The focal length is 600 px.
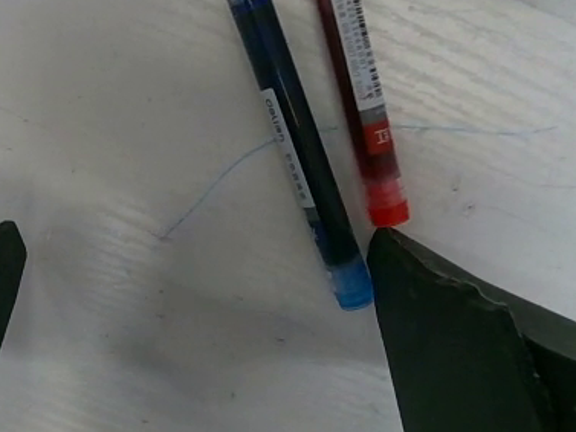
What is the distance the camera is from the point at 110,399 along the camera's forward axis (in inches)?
6.40

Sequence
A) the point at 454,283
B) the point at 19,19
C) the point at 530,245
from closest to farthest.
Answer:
1. the point at 454,283
2. the point at 19,19
3. the point at 530,245

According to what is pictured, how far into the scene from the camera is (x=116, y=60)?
0.140 m

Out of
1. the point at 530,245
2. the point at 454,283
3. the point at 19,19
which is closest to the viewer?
the point at 454,283

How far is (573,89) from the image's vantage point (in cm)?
14.8

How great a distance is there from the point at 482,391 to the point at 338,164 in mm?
69

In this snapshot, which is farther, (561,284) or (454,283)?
(561,284)

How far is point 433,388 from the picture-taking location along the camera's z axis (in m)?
0.114

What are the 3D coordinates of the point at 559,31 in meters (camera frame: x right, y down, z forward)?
(0.063, -0.043, 0.144)

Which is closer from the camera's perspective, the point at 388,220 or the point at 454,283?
the point at 454,283

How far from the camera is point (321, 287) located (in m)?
0.157

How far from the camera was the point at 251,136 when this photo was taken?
0.481ft

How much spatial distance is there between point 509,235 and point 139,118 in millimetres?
96

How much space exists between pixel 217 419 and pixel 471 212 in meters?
0.086

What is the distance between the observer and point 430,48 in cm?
14.4

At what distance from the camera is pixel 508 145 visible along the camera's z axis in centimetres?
15.0

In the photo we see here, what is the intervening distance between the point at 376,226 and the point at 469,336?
2.09 inches

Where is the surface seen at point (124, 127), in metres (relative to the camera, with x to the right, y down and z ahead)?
(-0.041, -0.022, 0.145)

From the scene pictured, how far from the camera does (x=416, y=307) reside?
0.123 metres

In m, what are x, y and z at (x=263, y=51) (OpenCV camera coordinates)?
(-0.006, -0.038, 0.135)

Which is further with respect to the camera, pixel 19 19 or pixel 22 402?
pixel 22 402

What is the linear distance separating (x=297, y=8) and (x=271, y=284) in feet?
0.227

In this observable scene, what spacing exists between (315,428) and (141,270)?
0.209ft
